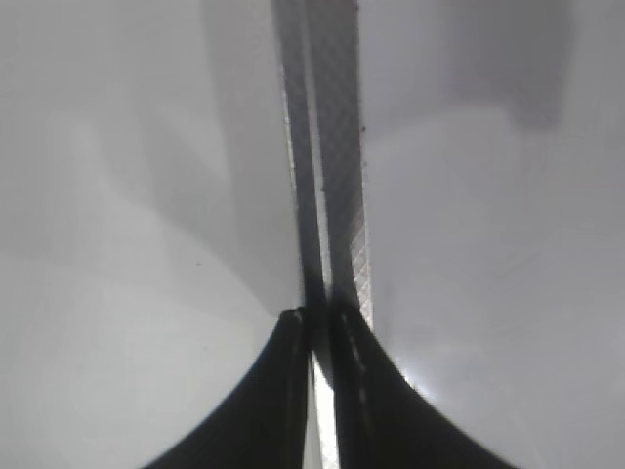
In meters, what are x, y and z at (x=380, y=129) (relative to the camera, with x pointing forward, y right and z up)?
(0.107, 0.015, 0.020)

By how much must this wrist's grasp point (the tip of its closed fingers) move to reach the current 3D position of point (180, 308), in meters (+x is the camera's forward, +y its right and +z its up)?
(0.005, -0.037, 0.012)

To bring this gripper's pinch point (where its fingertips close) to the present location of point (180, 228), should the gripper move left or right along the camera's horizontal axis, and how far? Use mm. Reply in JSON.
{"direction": "left", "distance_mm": 35}

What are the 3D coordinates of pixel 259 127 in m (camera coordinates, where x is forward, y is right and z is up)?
(0.108, -0.012, 0.020)

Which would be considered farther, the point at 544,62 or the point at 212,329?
the point at 212,329

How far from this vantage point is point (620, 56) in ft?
0.35

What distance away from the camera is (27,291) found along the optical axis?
0.12m

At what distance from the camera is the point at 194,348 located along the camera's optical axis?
0.13 metres

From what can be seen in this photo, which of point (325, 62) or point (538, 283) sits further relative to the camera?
point (538, 283)

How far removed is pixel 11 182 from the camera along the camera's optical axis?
0.11 meters

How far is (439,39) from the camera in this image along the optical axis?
0.333ft

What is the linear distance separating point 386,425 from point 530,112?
0.08m

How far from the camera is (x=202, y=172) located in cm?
11.2

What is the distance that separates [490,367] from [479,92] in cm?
7.2

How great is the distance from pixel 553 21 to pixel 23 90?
11.5 cm

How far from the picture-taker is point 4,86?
0.345 feet

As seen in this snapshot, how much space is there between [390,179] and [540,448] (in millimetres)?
94

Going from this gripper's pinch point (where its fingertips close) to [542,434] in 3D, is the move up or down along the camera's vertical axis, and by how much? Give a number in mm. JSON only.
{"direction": "down", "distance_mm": 26}

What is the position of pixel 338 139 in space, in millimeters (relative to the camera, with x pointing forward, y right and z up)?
(107, 6, 18)

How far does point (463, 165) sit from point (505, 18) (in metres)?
0.03

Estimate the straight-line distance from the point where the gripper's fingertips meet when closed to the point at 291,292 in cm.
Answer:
1.9

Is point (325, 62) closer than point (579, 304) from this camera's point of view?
Yes

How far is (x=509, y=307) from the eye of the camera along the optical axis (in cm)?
12.4

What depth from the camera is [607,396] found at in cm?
13.5

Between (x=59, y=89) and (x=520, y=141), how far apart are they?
104 millimetres
